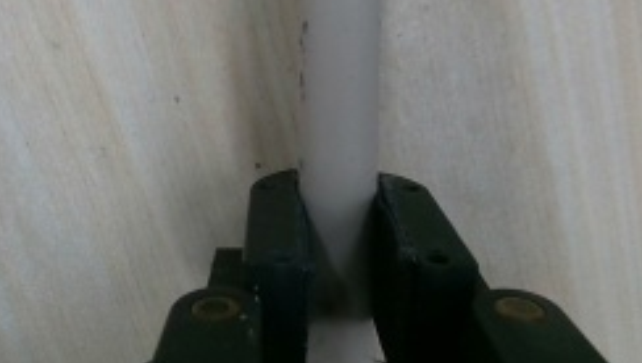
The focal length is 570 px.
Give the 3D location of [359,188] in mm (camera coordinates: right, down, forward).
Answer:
(6, 1, 90)

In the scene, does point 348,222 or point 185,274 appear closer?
point 348,222

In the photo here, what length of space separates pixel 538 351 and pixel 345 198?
0.117 ft

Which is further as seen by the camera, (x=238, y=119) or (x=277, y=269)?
(x=238, y=119)

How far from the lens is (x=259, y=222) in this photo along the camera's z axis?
0.08m

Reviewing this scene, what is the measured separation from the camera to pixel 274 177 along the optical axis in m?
0.10

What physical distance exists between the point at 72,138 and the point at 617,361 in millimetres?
134

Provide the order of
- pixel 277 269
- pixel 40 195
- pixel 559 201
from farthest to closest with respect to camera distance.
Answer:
pixel 559 201
pixel 40 195
pixel 277 269

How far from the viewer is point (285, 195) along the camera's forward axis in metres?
0.09

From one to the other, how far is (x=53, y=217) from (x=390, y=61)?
0.232ft

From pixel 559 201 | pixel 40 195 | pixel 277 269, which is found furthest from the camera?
pixel 559 201

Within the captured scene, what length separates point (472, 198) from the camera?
0.12m

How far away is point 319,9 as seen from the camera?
0.273 feet

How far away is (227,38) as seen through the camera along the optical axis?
105mm

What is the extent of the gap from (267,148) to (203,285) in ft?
0.10

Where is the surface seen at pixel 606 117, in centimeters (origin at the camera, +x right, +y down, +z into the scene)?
(6.2, -1.4, 12.8)

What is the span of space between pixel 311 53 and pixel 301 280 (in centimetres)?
3.4

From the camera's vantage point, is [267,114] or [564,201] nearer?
[267,114]

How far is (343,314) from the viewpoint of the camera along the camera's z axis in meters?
0.09

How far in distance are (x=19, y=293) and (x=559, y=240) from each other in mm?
113

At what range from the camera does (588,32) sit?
123 millimetres

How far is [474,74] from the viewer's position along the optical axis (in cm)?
11.8

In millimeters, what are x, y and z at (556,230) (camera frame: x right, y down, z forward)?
(52, 11, 131)
